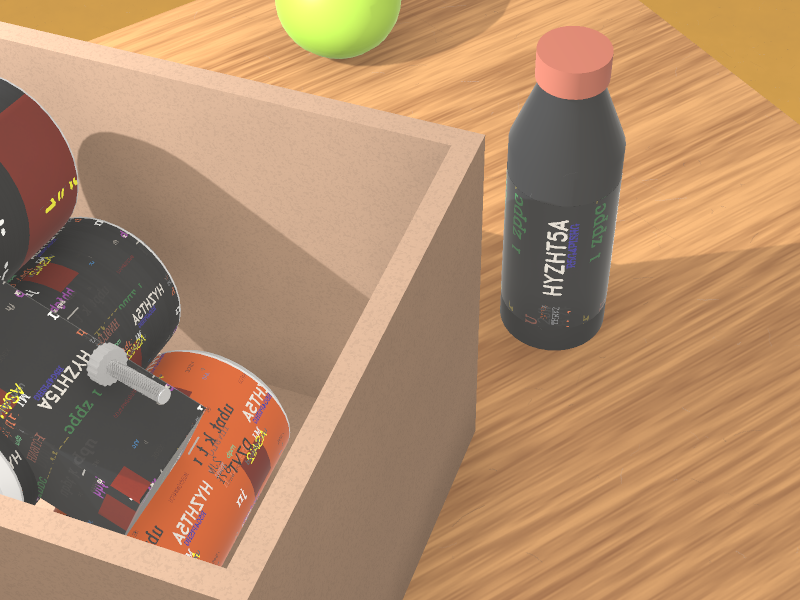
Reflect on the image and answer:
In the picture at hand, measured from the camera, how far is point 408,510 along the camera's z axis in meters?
0.54

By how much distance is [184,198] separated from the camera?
1.893ft

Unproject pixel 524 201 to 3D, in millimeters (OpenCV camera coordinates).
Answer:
(52, -41, 604)

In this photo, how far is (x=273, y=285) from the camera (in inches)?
23.46

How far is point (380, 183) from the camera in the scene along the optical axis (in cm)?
53.0

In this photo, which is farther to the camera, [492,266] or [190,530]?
[492,266]

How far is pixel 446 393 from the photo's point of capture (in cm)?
55.6

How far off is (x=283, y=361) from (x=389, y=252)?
10.0cm

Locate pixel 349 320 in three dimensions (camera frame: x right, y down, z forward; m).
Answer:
(-0.021, 0.008, 0.594)

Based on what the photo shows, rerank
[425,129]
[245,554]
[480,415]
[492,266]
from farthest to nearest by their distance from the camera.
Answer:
1. [492,266]
2. [480,415]
3. [425,129]
4. [245,554]

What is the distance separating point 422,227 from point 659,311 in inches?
9.17

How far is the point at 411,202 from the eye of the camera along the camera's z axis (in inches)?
20.91

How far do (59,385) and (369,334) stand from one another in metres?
0.12

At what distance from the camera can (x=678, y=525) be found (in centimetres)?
59.8

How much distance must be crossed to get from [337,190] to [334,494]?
0.468 feet

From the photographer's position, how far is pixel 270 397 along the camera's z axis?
57.6 centimetres

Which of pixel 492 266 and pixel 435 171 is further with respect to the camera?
pixel 492 266

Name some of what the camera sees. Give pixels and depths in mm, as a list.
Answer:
- bolt (116, 368): 497 mm
